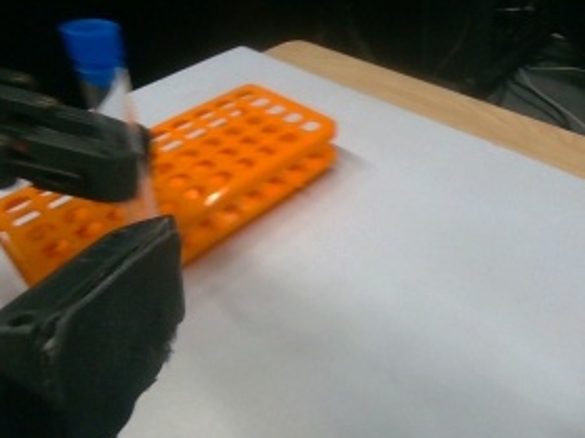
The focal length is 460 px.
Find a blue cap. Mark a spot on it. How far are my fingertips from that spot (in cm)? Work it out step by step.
Where the fingertips would meet: at (392, 234), depth ≈ 11.2 cm
Blue cap: at (93, 38), depth ≈ 15.0 cm
Ahead = object depth - fingertip depth = 15.0 - 11.2 = 3.8 cm
Right of the fingertips ≈ -9.6 cm
Down from the fingertips ≈ -6.2 cm
Distance = sqrt(ahead^2 + right^2 + down^2) = sqrt(3.8^2 + (-9.6)^2 + (-6.2)^2) = 12.0 cm
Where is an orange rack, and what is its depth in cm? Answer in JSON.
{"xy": [240, 150], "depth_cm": 35.8}
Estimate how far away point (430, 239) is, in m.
0.343
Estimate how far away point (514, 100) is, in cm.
173.3
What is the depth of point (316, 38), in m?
1.661
